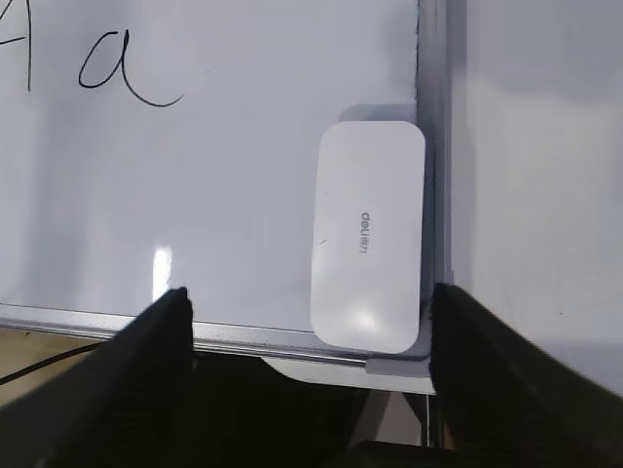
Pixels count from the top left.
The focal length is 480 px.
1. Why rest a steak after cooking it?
Resting lets the juices settle so less runs out when it is cut.
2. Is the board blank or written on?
It is written on, with black letters near the top left.
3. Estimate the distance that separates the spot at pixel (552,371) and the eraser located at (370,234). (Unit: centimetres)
18.8
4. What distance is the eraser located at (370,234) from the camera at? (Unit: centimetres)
26.6
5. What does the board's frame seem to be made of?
It seems to be made of silvery metal, probably aluminium.
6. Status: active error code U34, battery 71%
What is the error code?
The error code is U34.
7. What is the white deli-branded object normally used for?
Wiping marker off a whiteboard
